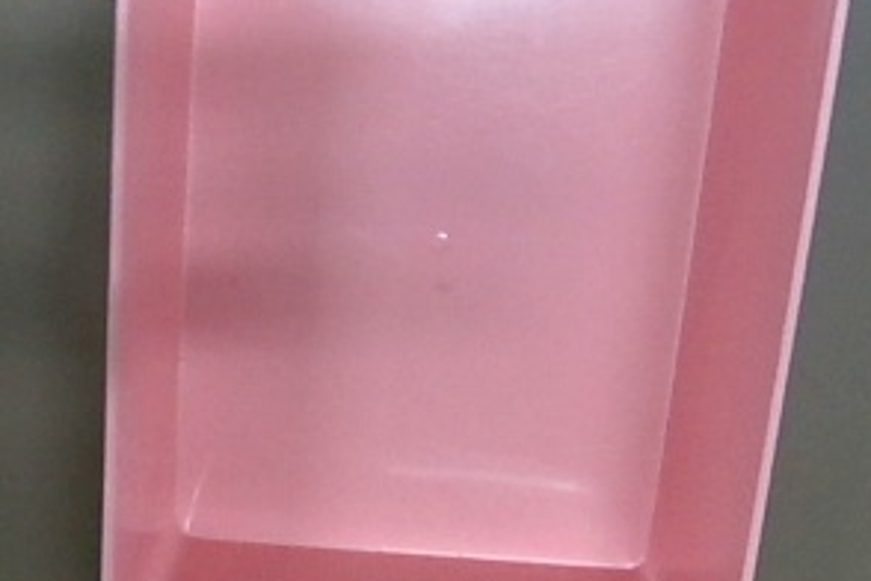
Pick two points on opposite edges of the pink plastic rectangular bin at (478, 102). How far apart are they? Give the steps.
Real size ≈ 24.3 cm
Edges: (112, 246), (795, 300)
Size in the image = sqrt((795 - 112)^2 + (300 - 246)^2) = 685 px
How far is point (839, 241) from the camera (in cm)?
49.4
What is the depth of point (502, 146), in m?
0.487
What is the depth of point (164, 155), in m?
0.452
